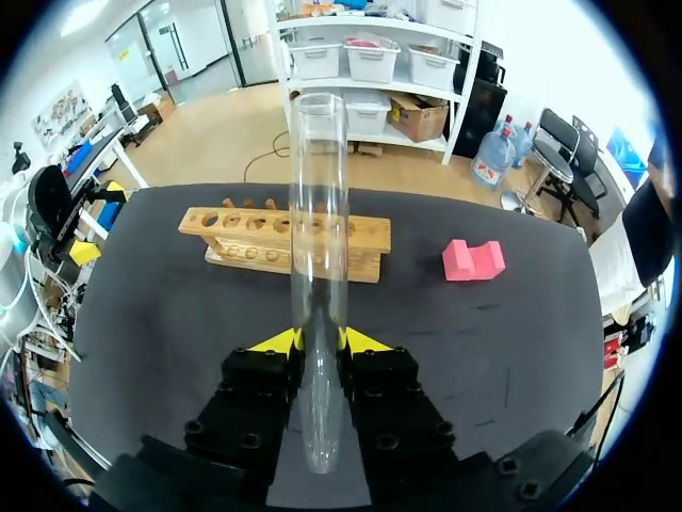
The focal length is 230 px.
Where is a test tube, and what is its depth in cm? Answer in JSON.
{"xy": [318, 194], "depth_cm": 9.0}
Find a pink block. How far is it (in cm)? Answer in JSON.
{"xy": [476, 264], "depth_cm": 25.5}
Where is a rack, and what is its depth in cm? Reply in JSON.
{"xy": [290, 82], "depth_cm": 108.6}
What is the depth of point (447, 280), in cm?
26.7
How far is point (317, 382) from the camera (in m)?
0.089
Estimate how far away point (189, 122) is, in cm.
223.6
